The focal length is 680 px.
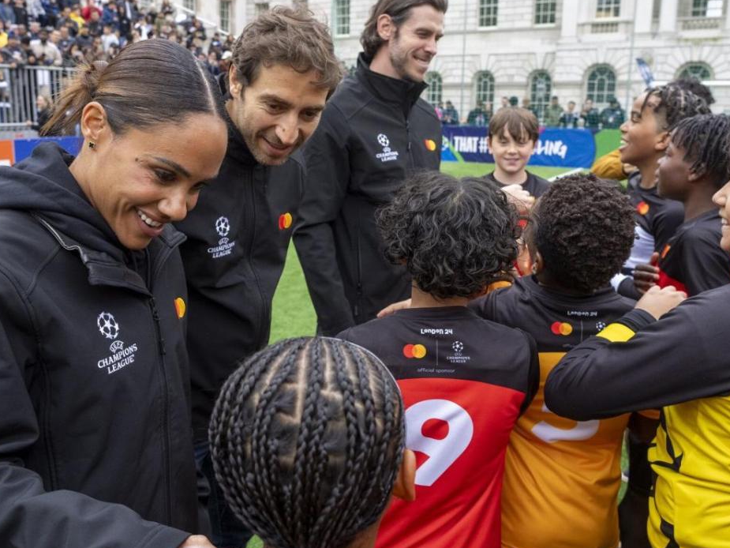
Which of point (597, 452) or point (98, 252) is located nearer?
point (98, 252)

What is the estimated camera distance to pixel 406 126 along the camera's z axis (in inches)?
139

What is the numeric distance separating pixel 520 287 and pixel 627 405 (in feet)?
1.94

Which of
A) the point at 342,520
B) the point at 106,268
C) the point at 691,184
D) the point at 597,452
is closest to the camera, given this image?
the point at 342,520

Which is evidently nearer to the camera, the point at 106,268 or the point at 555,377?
the point at 106,268

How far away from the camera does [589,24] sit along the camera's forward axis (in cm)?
3312

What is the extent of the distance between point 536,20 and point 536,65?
2274 mm

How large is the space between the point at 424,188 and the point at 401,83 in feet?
5.24

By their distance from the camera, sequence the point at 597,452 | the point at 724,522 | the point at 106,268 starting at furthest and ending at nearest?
1. the point at 597,452
2. the point at 724,522
3. the point at 106,268

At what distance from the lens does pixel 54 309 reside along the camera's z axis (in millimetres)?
1337

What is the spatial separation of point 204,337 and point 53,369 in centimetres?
99

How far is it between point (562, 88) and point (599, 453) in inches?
1368

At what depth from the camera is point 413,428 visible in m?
1.85

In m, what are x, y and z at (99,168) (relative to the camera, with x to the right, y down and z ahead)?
(-0.60, -0.24, 1.54)

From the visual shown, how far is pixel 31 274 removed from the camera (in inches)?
52.2

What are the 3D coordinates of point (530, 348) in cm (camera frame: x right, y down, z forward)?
(46, 21, 193)

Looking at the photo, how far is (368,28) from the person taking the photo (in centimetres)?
346

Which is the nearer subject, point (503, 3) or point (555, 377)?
point (555, 377)

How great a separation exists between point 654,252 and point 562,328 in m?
1.94

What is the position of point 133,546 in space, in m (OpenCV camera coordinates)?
(-0.36, 0.42, 1.06)

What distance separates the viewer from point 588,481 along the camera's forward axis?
79.9 inches

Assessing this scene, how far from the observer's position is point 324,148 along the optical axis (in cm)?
325

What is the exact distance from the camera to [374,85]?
345 cm
